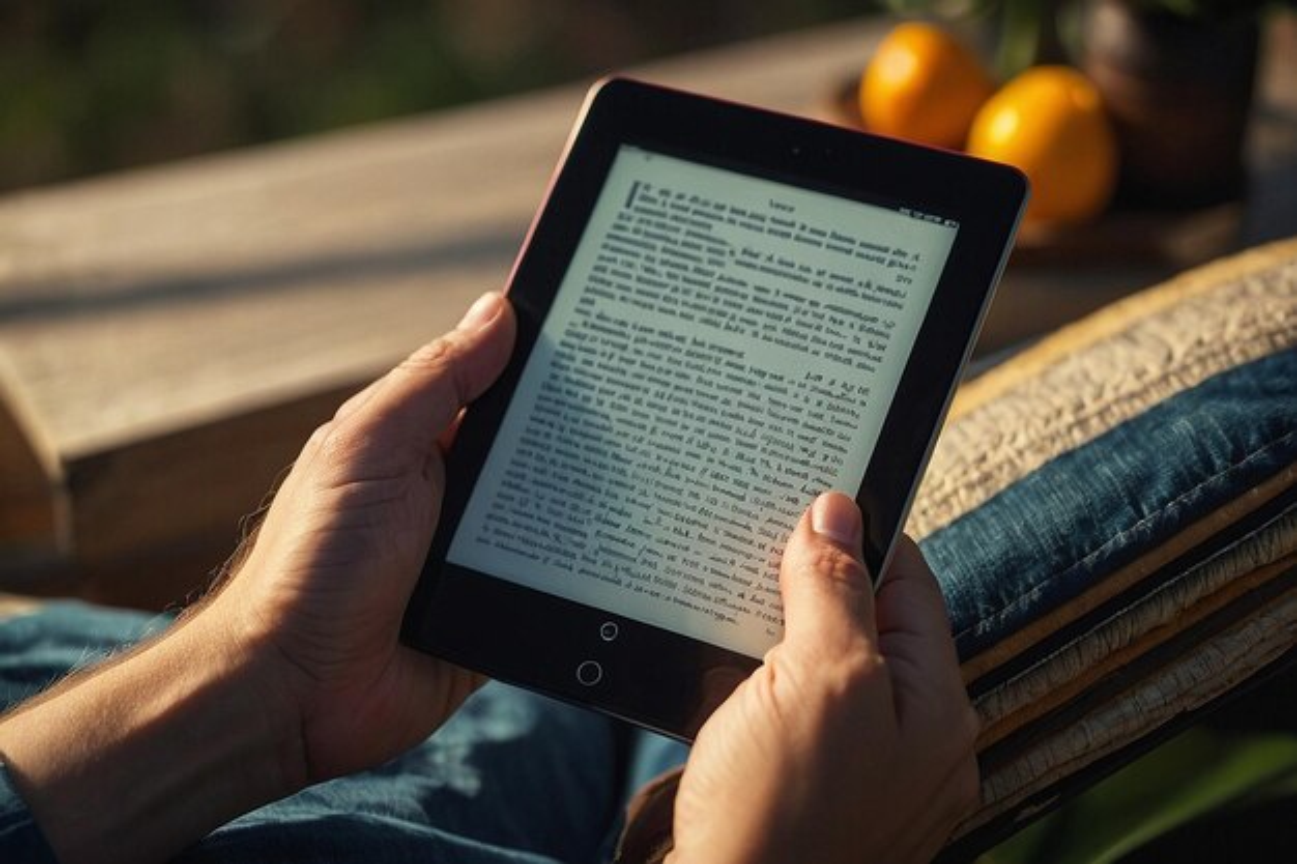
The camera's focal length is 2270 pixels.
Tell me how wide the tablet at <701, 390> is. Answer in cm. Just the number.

14.1

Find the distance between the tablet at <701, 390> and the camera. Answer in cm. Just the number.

68.6

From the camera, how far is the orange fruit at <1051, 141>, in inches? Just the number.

39.7

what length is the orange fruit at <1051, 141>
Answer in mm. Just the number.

71

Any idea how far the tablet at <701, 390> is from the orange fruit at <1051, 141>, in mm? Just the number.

379

